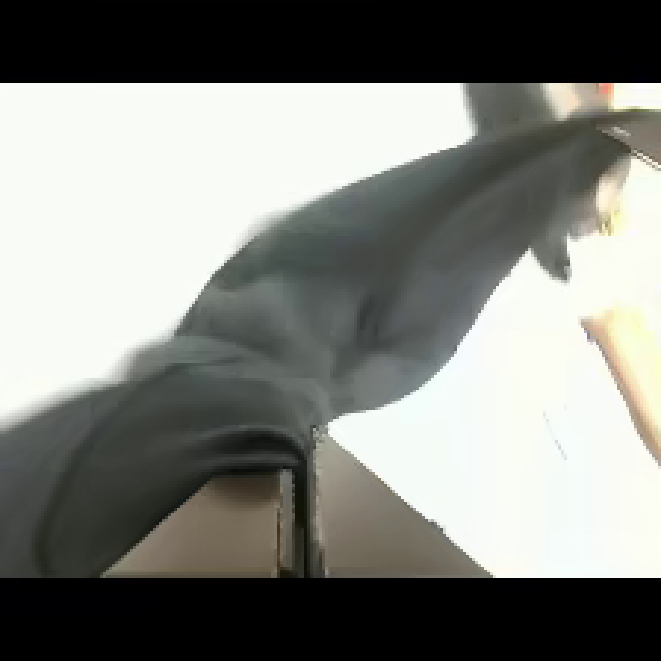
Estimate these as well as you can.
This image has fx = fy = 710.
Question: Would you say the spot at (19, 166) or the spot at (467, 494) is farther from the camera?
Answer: the spot at (467, 494)

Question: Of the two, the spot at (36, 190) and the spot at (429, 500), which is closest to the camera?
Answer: the spot at (36, 190)

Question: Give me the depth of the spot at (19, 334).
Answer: ~49.2 cm

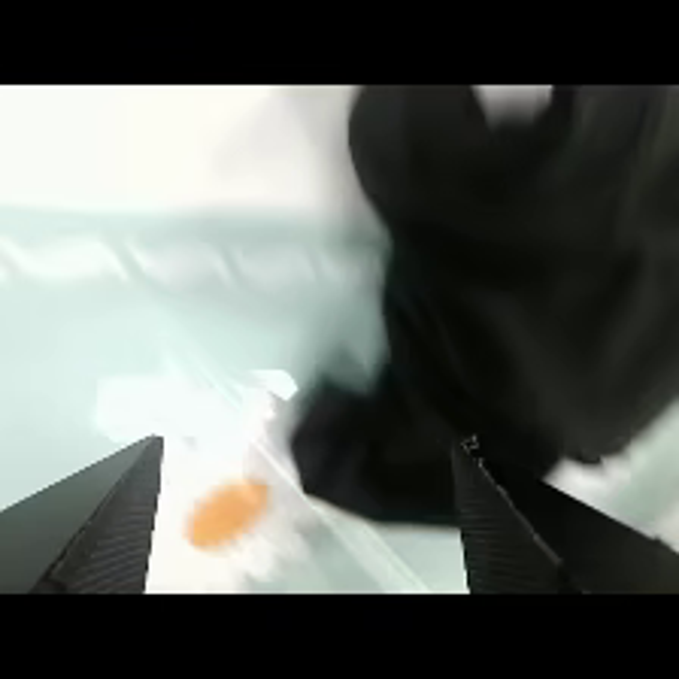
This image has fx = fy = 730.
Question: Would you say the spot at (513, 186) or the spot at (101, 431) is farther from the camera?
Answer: the spot at (513, 186)

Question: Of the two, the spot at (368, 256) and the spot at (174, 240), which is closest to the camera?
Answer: the spot at (174, 240)

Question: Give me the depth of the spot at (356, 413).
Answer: ~31.1 cm

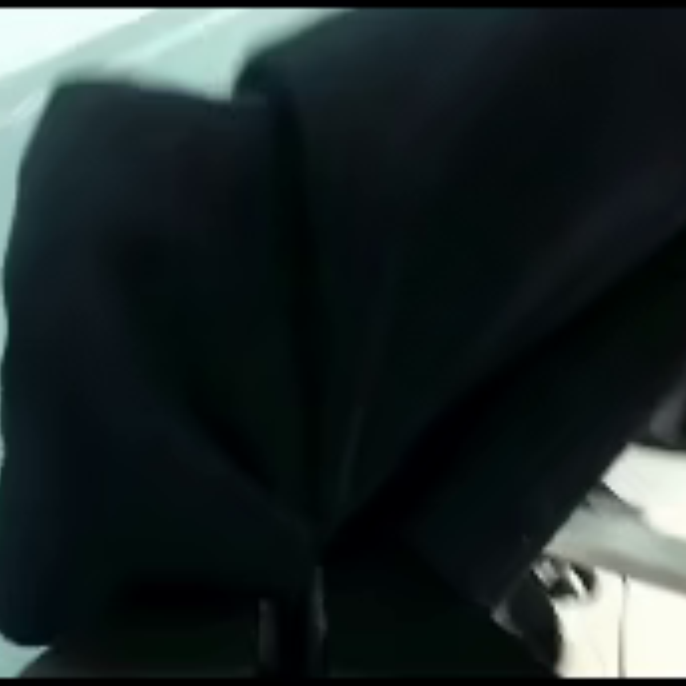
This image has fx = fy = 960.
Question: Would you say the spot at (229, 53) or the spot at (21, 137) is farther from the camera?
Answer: the spot at (229, 53)

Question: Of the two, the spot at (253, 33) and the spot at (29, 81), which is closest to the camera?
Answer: the spot at (29, 81)

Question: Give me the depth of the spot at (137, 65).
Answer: ~50.9 cm

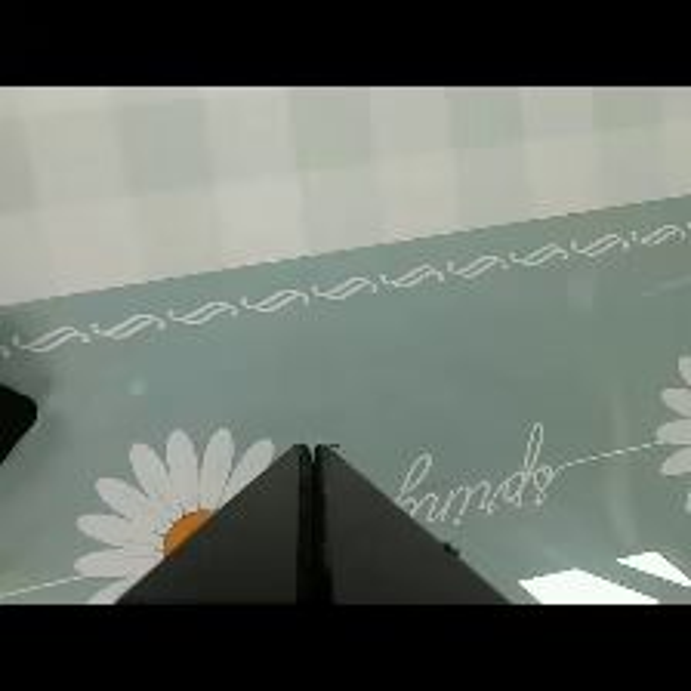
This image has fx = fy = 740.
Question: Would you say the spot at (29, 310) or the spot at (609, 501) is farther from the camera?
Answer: the spot at (609, 501)

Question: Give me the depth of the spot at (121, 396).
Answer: ~34.1 cm

